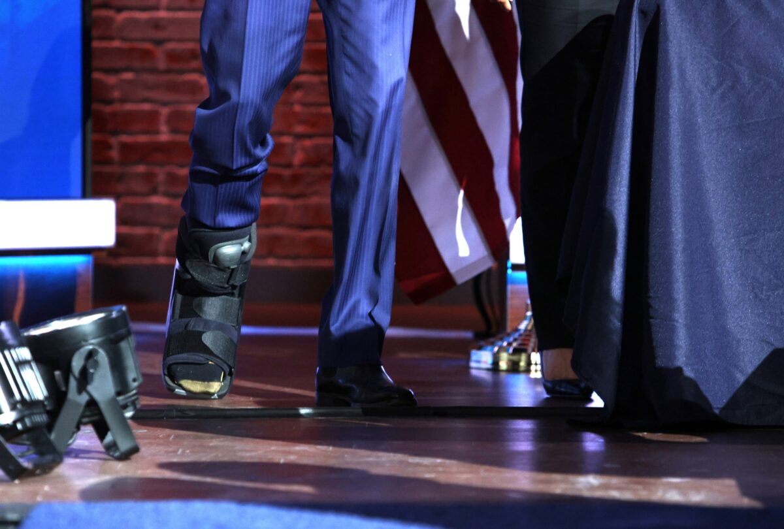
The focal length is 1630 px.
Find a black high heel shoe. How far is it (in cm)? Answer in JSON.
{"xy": [565, 386], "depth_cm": 458.3}
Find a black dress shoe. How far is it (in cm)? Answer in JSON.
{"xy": [360, 387], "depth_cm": 426.7}
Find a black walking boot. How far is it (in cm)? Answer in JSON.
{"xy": [205, 309], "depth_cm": 437.5}
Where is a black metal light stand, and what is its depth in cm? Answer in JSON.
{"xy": [90, 375], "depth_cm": 337.1}
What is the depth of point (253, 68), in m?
4.23
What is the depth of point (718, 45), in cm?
395.3
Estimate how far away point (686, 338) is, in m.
3.83
